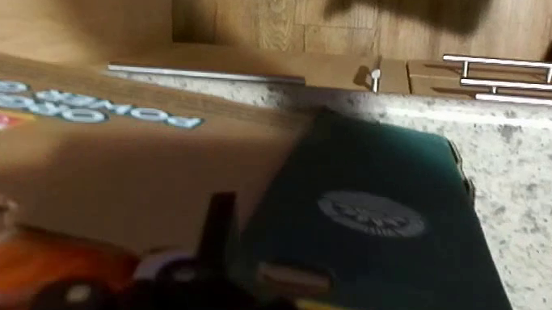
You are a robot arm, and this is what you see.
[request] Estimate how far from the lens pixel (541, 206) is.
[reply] About 477 millimeters
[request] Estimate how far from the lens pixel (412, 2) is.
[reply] About 1225 millimeters
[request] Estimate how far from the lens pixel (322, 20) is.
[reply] About 1273 millimeters
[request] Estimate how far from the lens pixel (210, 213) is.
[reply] About 143 millimeters
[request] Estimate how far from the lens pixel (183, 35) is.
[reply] About 1343 millimeters
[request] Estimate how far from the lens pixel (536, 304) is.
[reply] About 498 millimeters
